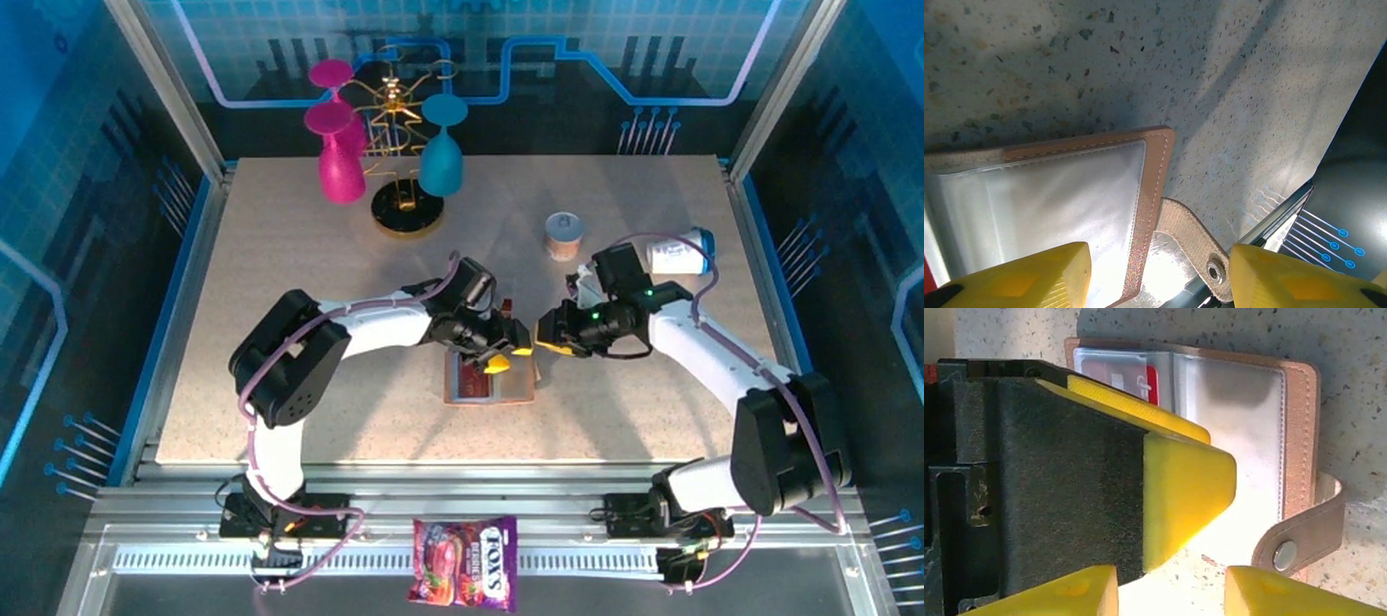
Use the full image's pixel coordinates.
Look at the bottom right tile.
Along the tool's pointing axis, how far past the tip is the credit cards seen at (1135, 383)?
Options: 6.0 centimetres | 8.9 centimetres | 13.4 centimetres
13.4 centimetres
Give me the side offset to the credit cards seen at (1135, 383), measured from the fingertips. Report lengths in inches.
0.6 inches to the left.
